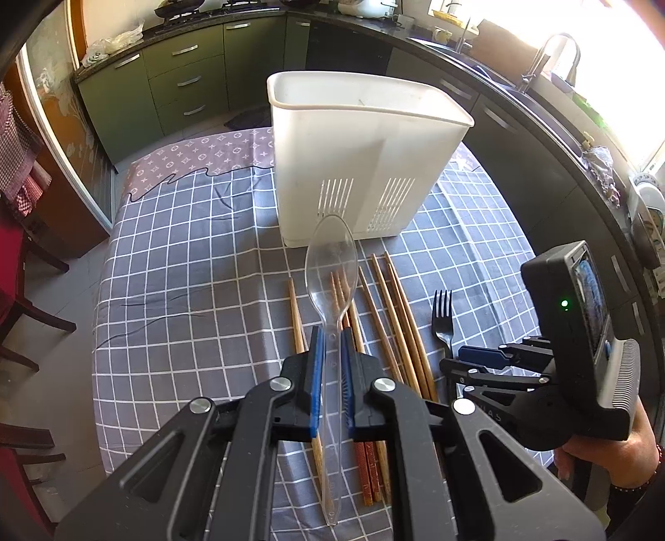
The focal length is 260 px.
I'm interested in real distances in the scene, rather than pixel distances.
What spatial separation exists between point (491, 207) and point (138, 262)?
1.604ft

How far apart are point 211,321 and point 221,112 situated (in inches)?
67.40

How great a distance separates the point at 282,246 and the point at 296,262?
23 mm

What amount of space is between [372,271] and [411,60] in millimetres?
900

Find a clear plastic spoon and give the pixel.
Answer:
(331, 266)

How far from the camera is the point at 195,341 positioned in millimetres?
203

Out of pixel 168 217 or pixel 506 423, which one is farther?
pixel 168 217

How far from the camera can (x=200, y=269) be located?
0.233 metres

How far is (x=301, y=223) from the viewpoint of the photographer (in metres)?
0.220

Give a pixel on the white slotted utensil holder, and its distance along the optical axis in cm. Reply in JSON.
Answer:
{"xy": [362, 158], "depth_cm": 16.1}

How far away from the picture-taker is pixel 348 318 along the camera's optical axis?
0.750 ft

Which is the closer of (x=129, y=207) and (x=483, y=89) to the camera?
(x=129, y=207)

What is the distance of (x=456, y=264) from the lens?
276mm

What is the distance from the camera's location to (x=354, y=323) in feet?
0.740

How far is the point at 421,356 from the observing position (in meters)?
0.220

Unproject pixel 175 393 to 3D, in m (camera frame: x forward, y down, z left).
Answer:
(0.178, 0.107, 0.138)

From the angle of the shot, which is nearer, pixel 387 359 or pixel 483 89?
pixel 387 359

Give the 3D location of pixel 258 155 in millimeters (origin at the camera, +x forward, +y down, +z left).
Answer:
(313, -159, 97)

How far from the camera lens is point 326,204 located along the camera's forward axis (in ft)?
0.663
